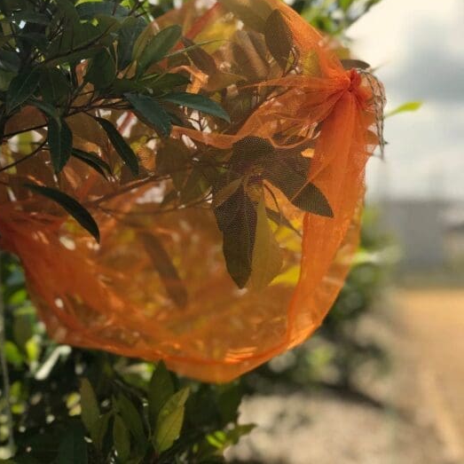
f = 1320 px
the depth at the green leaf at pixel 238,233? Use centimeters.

93 cm.

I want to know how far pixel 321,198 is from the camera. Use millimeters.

Depth: 938 mm.

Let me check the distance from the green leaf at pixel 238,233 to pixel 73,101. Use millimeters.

Straight line: 149 mm.

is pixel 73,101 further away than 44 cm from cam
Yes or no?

Yes.

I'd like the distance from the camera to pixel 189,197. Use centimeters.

I'd say 99 cm.

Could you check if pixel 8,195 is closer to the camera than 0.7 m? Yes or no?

No.

